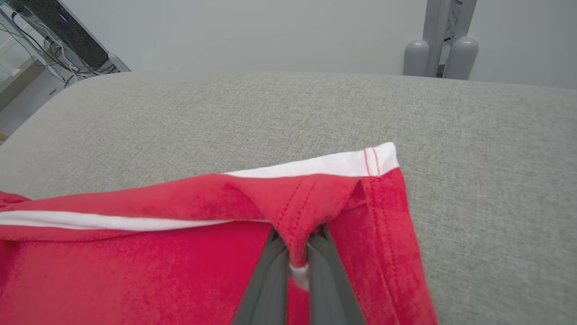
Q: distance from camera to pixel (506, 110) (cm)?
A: Around 15.7 centimetres.
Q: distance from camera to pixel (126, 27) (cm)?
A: Around 75.0 centimetres.
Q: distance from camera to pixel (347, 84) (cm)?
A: Around 22.0 centimetres.
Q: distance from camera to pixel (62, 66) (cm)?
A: Around 144.0 centimetres.
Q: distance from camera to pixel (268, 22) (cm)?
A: Around 52.7 centimetres.
